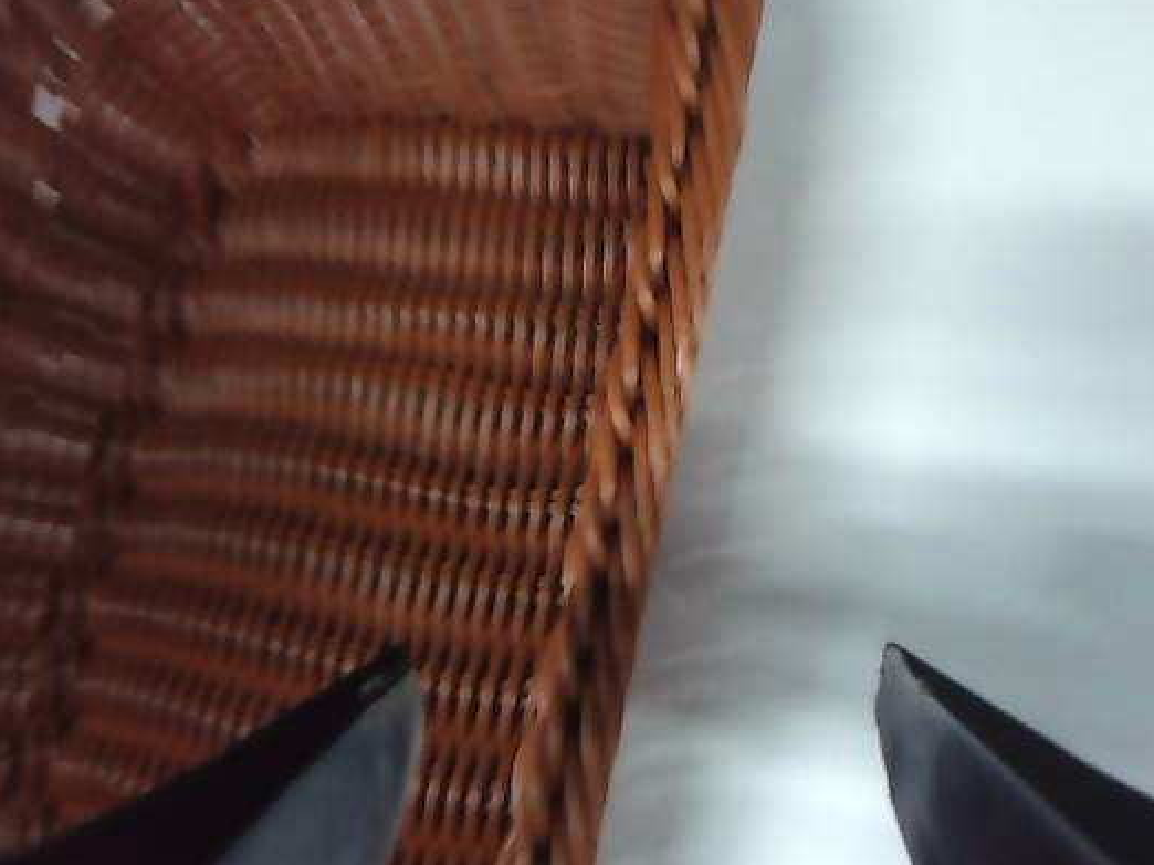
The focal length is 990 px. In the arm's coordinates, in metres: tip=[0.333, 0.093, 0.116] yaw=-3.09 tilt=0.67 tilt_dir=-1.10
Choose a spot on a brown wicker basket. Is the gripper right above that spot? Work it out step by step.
Brown wicker basket: at (326, 244)
Spot straight below the gripper: (774, 691)
Error right in the image ≈ -0.116 m
Error up in the image ≈ 0.116 m
Image right, in the arm's axes = (cos(yaw), sin(yaw)) = (cos(-3.09), sin(-3.09)) = (-0.999, -0.052)
Image up, in the arm's axes = (-sin(yaw), cos(yaw)) = (0.052, -0.999)
Move = error right × image right + error up × image up = -0.116 × (-0.999, -0.052) + 0.116 × (0.052, -0.999) = (0.122, -0.110) m
Goal = tip + move = (0.333, 0.093) + (0.122, -0.110) = (0.455, -0.017) m
Distance to move = √(0.122² + (-0.110)²) = 0.164 m
Lined up (within 0.02 m)? 0.164 ≥ 0.02, so no
